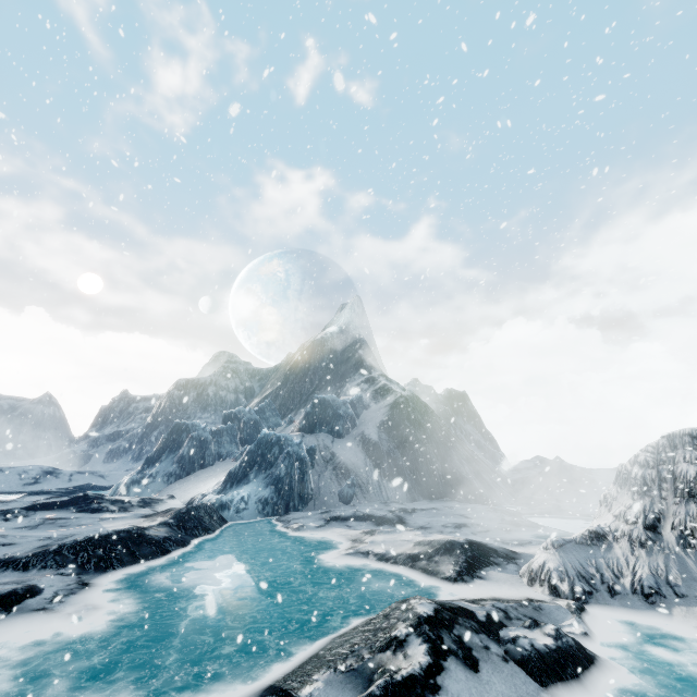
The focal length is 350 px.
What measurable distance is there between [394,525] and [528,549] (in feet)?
23.3

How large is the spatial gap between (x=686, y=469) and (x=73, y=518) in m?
28.3

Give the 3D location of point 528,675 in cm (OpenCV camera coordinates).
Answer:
(309, 561, 597)

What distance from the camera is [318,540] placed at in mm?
16891

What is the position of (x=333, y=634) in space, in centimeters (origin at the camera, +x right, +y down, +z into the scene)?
(-33, 642, 782)

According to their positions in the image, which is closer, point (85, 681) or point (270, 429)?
point (85, 681)

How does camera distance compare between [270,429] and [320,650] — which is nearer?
[320,650]

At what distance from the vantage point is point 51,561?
11633mm

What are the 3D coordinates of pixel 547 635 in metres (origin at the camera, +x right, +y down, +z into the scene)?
(3.91, 5.65, 6.86)

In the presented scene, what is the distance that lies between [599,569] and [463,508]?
15086mm

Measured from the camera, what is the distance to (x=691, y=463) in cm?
1148

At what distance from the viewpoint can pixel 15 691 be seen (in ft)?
20.2

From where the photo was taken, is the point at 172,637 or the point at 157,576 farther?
the point at 157,576

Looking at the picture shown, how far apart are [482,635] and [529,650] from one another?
800 mm

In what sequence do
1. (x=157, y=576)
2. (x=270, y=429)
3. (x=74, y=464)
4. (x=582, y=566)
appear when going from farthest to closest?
(x=74, y=464), (x=270, y=429), (x=157, y=576), (x=582, y=566)

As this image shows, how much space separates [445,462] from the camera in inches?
1267

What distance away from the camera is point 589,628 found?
26.0ft

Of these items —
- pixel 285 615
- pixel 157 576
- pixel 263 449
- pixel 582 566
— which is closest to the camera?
pixel 285 615

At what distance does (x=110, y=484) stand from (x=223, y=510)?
37826 millimetres

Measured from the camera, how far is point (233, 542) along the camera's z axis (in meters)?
17.4

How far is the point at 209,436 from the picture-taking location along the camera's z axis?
38.1 meters

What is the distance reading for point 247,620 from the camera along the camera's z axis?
8.91 metres

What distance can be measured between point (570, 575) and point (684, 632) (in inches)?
95.5
